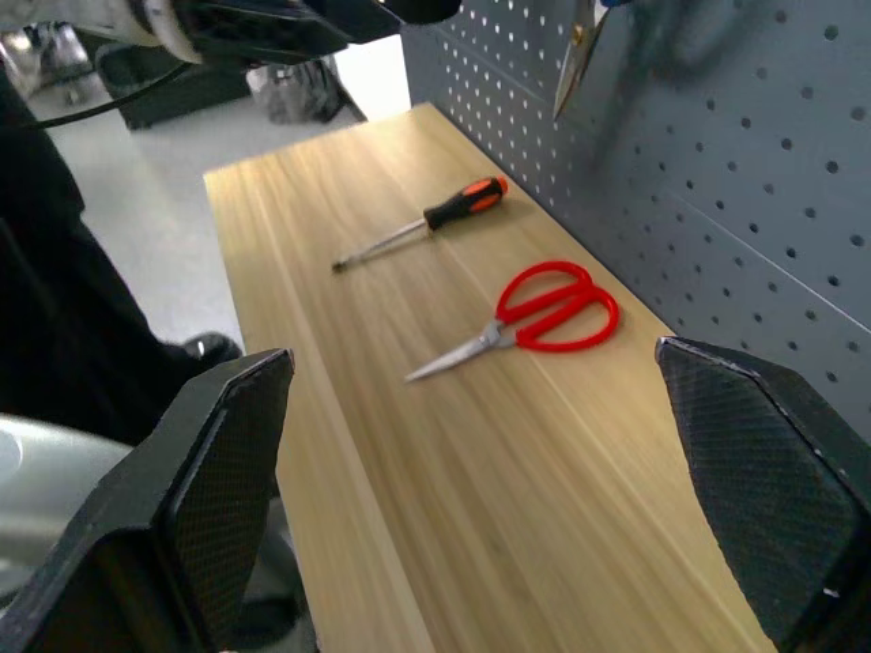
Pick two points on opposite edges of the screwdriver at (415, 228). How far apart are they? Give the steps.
True span ≈ 18.0 cm
Opposite edges: (332, 270), (506, 183)
Span in the image = √((506 − 332)² + (270 − 183)²) = 195 px
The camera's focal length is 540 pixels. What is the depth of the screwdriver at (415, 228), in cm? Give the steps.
Depth = focal length × true span / span in the image = 540 × 18.0 / 195 = 49.8 cm
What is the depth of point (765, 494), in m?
0.07
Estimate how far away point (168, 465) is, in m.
0.06
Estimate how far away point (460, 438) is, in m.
0.34
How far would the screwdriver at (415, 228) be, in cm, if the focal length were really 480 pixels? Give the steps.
Depth = focal length × true span / span in the image = 480 × 18.0 / 195 = 44.3 cm
